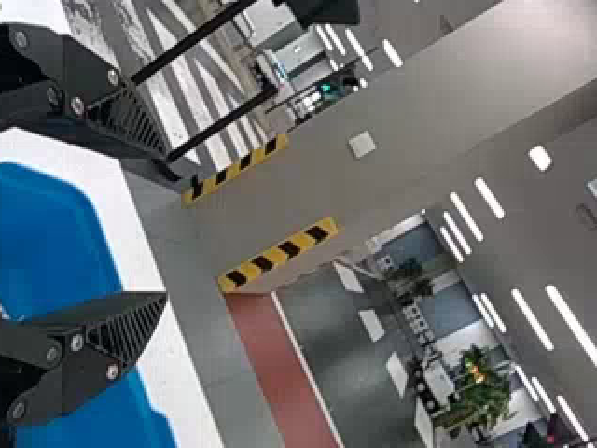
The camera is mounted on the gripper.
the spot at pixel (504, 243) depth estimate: 6.90 metres
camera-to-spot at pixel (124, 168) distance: 2.21 metres
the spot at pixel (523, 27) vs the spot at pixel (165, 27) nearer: the spot at pixel (523, 27)
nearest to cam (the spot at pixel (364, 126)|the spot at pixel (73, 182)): the spot at pixel (73, 182)
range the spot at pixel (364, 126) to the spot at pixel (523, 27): 1.01 metres
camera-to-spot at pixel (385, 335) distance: 8.30 metres
